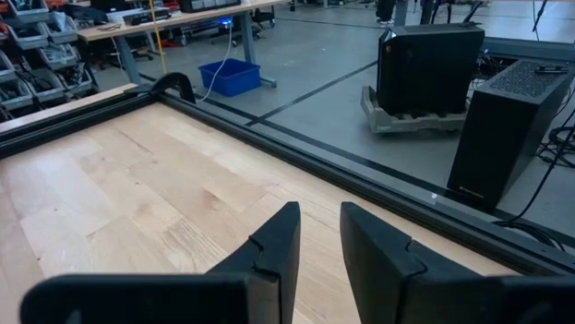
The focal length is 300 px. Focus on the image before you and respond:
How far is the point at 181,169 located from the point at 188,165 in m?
0.01

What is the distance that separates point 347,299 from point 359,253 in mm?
209

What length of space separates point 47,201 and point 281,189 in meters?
0.32

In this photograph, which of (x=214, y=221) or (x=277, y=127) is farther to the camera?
(x=277, y=127)

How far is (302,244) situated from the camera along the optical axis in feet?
1.05

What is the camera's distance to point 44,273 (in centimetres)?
30.6

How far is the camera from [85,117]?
58.0 cm

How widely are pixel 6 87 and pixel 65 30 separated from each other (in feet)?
1.48

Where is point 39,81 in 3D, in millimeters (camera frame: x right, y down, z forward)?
(-1535, -496, 1833)

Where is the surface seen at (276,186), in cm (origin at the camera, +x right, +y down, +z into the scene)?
(-1.5, 3.2, 40.2)

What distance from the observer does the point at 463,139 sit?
5.081 ft

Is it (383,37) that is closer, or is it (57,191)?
(57,191)

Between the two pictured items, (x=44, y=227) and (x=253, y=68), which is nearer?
(x=44, y=227)

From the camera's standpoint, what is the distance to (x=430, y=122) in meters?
2.06

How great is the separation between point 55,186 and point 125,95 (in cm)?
30.4

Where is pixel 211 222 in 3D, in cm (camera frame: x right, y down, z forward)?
(-9.0, 7.1, 35.4)

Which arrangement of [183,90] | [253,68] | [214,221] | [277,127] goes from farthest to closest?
[253,68] → [277,127] → [183,90] → [214,221]

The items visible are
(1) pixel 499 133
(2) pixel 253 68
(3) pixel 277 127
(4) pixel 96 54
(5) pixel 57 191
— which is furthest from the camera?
(4) pixel 96 54

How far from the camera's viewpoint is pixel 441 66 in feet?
6.27

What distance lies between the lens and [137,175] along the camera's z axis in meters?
0.44

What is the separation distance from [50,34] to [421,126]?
236.5 centimetres

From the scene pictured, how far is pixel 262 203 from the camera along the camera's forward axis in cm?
37.4

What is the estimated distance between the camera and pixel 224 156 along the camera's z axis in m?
0.47
